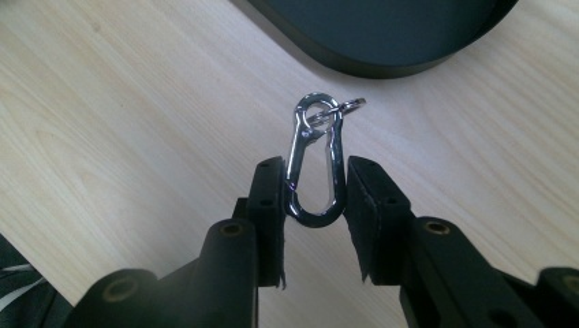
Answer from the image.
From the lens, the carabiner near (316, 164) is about 191 millimeters away.
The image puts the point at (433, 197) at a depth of 188 millimeters.
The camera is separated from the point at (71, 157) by 201 millimeters.
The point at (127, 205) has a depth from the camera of 198 millimeters.
